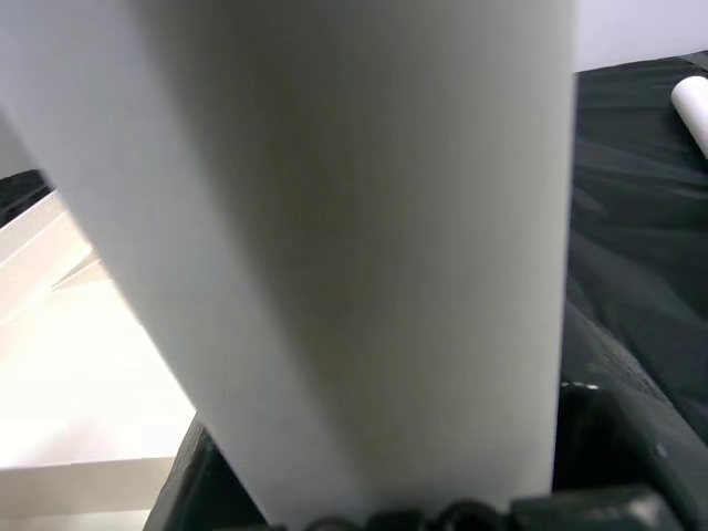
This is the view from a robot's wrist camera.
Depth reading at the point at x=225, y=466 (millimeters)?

67 millimetres

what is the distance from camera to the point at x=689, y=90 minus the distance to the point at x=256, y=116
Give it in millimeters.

385 millimetres

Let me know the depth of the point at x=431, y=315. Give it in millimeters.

52 millimetres

